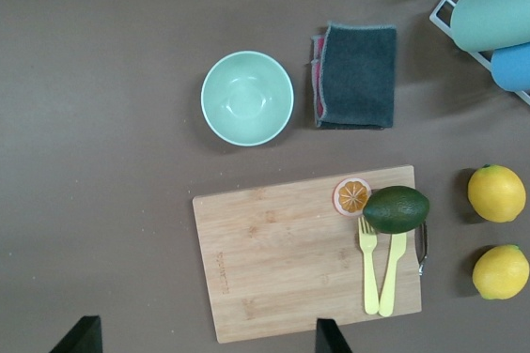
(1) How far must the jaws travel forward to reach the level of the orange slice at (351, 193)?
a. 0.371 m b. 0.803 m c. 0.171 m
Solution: a
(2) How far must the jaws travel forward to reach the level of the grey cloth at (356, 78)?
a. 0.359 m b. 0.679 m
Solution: a
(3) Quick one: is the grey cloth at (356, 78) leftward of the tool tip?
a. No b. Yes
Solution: a
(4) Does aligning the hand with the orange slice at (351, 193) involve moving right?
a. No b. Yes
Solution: b
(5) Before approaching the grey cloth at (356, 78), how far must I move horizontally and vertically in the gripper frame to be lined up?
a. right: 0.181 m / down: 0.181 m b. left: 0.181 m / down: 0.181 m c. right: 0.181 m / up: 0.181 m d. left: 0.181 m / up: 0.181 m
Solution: c
